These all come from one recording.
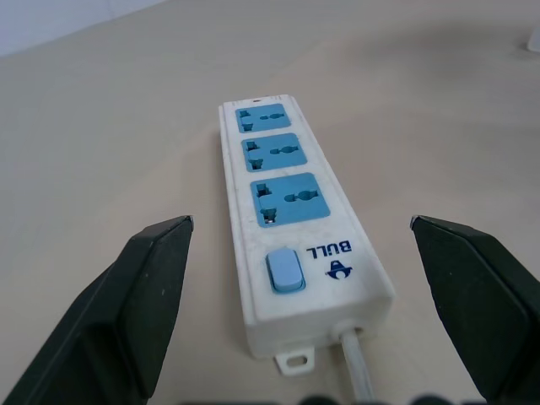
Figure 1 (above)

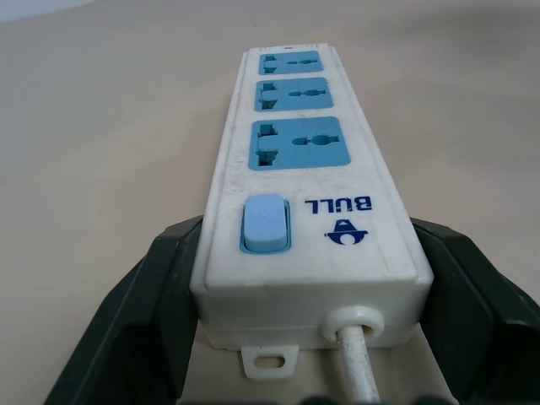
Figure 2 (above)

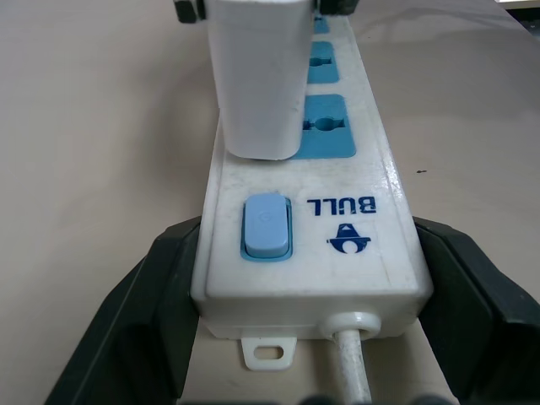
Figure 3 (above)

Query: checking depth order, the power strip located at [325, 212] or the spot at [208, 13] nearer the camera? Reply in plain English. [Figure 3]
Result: The spot at [208, 13] is closer to the camera.
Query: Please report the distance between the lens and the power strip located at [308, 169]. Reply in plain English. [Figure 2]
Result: Around 3.9 inches.
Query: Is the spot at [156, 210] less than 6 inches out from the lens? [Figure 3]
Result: yes
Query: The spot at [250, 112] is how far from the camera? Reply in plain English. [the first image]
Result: The spot at [250, 112] sits about 8.6 inches away.
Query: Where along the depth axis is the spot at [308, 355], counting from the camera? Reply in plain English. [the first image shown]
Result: It's about 5.3 inches away.
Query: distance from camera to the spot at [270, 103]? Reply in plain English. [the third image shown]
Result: It's roughly 3.2 inches from the lens.
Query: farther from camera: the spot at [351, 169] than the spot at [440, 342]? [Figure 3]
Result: yes
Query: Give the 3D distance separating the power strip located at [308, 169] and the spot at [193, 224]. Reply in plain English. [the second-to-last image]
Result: Approximately 1.5 inches.
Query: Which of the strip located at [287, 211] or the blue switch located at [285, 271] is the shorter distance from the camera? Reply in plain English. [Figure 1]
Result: The blue switch sits closer.
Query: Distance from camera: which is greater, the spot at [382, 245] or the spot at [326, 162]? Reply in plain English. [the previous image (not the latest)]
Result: The spot at [326, 162], by depth.
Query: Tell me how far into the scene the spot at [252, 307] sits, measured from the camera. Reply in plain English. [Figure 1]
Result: About 4.5 inches from the camera.
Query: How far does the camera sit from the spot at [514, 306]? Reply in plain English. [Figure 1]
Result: It's 2.4 inches away.
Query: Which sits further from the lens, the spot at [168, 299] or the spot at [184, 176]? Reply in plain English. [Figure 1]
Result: It would be the spot at [184, 176].
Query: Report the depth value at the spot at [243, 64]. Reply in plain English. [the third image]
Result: 2.9 inches, roughly.
